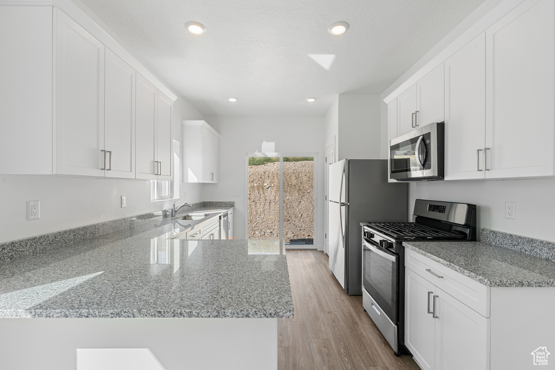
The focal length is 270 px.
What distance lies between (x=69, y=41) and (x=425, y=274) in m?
2.42

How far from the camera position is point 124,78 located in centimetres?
187

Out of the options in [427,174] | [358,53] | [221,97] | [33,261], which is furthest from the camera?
[221,97]

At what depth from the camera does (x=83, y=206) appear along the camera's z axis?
2.07m

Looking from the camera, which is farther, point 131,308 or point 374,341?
point 374,341

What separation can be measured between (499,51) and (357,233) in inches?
83.5

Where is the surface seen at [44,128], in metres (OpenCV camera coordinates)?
(-1.10, -0.27, 1.29)

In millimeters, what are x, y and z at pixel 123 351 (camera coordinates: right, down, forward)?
(-544, 589, 962)

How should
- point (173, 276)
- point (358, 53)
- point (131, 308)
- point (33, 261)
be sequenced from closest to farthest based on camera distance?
point (131, 308) < point (173, 276) < point (33, 261) < point (358, 53)

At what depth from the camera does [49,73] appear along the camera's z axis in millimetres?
1286

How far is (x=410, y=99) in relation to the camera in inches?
97.7

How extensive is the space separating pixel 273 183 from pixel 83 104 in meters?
4.03

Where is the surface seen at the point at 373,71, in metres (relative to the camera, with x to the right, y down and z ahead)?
(1.12, -1.33, 3.20)

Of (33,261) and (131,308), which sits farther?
(33,261)

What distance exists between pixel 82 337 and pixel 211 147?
3914 millimetres

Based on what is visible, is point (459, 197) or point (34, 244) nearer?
point (34, 244)

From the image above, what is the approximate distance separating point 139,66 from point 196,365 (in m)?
2.03

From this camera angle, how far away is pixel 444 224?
2.27m

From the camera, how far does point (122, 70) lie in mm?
1847

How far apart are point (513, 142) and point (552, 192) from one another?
42 centimetres

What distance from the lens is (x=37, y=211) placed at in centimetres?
165

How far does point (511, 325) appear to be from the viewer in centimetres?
125

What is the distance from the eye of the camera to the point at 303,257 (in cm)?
481
